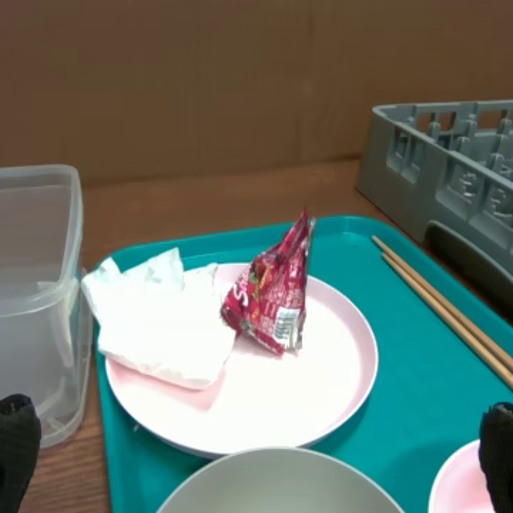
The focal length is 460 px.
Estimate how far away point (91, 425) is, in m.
0.284
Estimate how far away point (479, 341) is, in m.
0.360
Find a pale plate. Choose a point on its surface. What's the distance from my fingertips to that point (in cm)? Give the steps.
Where the fingertips would meet: pixel (258, 421), depth ≈ 9.5 cm
Pale plate: pixel (339, 374), depth ≈ 31.8 cm
Ahead = object depth - fingertip depth = 31.8 - 9.5 = 22.3 cm
Right of the fingertips ≈ 5.4 cm
Down from the fingertips ≈ 4.6 cm
Distance = √(ahead² + right² + down²) = √(22.3² + 5.4² + 4.6²) = 23.4 cm
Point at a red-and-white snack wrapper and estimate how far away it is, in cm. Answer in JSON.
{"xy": [272, 291], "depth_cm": 35.6}
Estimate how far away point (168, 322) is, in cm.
31.1
